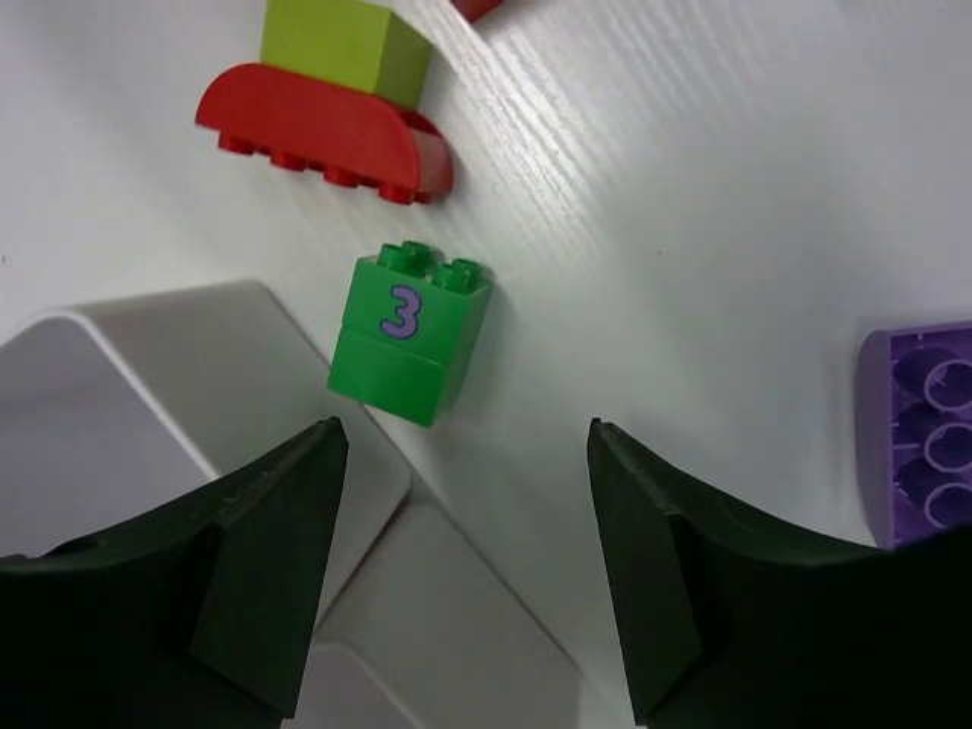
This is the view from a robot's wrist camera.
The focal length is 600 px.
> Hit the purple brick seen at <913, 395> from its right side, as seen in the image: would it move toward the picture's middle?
Yes
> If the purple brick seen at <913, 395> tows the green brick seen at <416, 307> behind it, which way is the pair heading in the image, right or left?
Right
